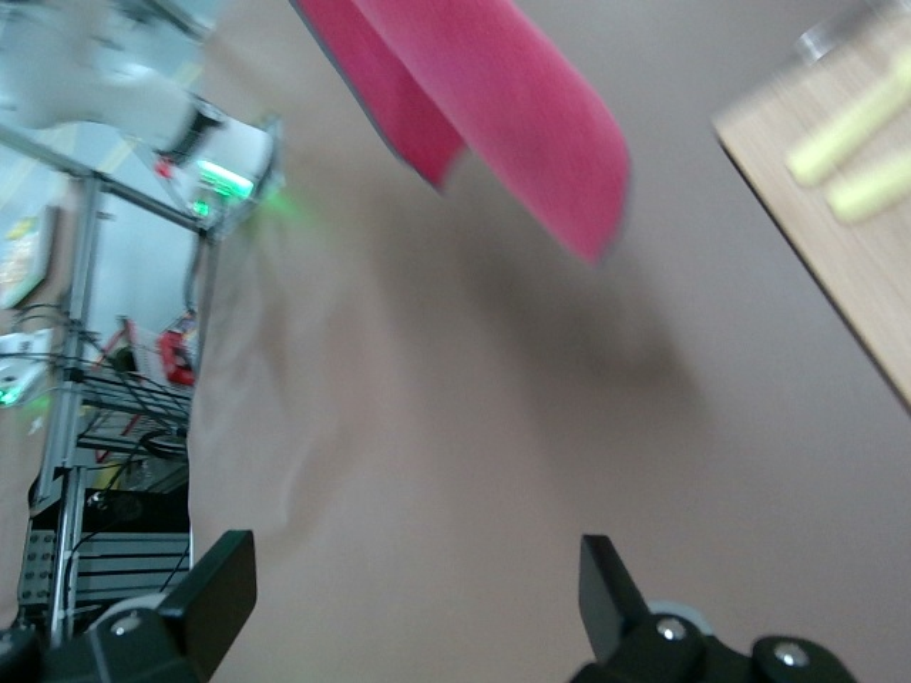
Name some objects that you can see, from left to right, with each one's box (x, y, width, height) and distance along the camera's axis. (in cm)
- pink cloth: [292, 0, 336, 262], 30.1 cm
- wooden board: [715, 14, 196, 390], 41.0 cm
- pale yellow stick: [787, 50, 124, 136], 43.9 cm
- pale yellow stick: [827, 151, 84, 71], 41.6 cm

